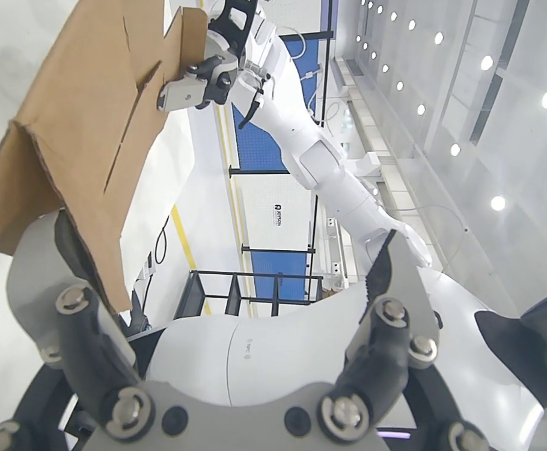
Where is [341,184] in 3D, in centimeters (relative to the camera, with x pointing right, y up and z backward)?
(12.6, 7.6, -54.8)

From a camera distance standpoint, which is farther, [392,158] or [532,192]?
[392,158]

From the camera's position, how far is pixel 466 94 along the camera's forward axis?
13.763ft

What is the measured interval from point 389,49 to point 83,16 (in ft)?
23.353

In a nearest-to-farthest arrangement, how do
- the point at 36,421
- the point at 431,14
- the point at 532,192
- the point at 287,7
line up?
the point at 36,421, the point at 287,7, the point at 532,192, the point at 431,14

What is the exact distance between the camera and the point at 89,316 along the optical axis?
7.2cm

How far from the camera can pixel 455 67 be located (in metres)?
4.300

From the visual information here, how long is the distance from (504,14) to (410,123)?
88.04 inches

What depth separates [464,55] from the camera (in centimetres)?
415.1

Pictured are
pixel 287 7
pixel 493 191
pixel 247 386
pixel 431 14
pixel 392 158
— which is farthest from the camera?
pixel 392 158

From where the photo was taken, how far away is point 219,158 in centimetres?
321.7

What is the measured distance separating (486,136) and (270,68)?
15.242ft

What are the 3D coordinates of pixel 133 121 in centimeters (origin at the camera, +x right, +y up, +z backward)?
(-8.8, 6.6, -17.2)

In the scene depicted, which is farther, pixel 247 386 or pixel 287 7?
pixel 287 7

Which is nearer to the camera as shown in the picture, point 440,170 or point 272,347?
point 272,347

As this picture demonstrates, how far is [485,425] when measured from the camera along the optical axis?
1.187ft

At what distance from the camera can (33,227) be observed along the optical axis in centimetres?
8.8

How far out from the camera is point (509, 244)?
3.762m

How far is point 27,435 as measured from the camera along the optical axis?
5.7 cm

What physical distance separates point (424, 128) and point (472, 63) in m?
1.336

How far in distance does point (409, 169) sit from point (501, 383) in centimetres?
559.3

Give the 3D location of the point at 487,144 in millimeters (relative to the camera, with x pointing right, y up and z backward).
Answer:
(2818, 1064, -3949)

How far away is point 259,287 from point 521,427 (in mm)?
3658
